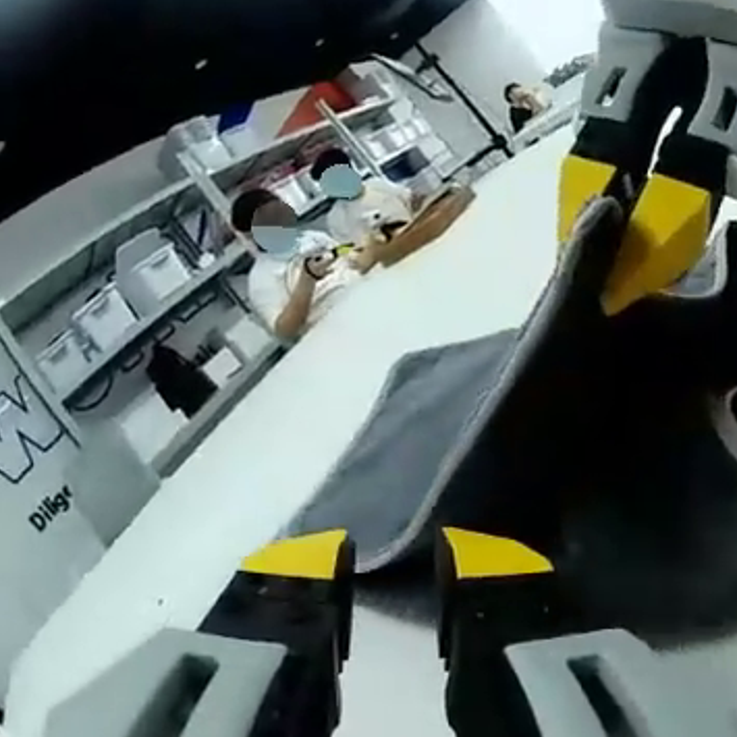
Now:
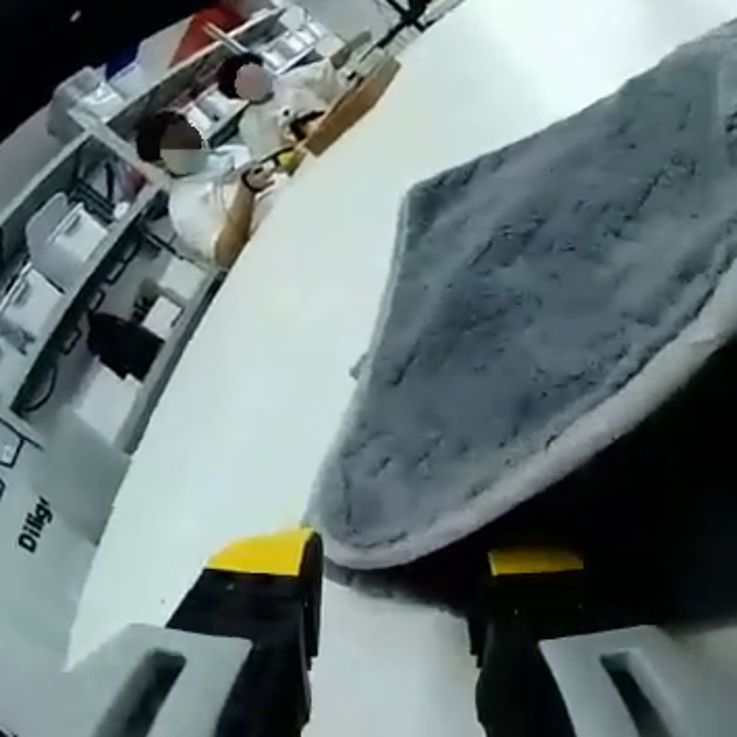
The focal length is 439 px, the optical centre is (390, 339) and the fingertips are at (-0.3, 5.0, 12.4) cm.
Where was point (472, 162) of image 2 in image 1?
[444, 347]
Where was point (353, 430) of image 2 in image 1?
[318, 496]
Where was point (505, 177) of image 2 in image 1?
[454, 366]
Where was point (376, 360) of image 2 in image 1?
[342, 461]
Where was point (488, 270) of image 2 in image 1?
[420, 420]
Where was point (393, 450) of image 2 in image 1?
[345, 506]
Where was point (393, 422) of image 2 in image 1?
[346, 492]
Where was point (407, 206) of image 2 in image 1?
[396, 368]
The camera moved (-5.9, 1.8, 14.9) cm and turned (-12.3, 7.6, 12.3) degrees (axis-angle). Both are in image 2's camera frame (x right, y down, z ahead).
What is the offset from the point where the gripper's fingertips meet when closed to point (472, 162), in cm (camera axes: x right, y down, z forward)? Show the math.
Same point in image 1: (444, 347)
Lens distortion: small
Corrected for the turn = (444, 347) rotated by (12.3, -7.6, -12.3) degrees = (376, 247)
Disparity in x = 376 - 472 = -96 px
Pixels from centre = 376 - 390 = -14 px
Depth = (focal length * move right - pixels from centre * move ahead) / disparity = (439 * (-5.9) - (-14) * 14.9) / (-96) = (-2590.1 - (-208.6)) / (-96) = -2381.5 / (-96) = 24.8 cm
Right of the camera ~ 5.0 cm
Down from the camera ~ -10.7 cm
From the fingertips = (right, down, depth) - fingertips = (5.0, -10.7, 24.8) - (-0.3, 5.0, 12.4) = (5.3, -15.7, 12.4) cm
Would closing now pinch that exact spot? no
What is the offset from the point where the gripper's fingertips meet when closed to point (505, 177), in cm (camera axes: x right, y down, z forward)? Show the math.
Same point in image 1: (454, 366)
Lens distortion: too large to triangulate
Depth by eye ~ 22.7 cm
Right of the camera ~ 6.4 cm
Down from the camera ~ -9.0 cm
From the fingertips = (right, down, depth) - fingertips = (6.4, -9.0, 22.7) - (-0.3, 5.0, 12.4) = (6.7, -14.0, 10.3) cm
Would closing now pinch that exact spot? no
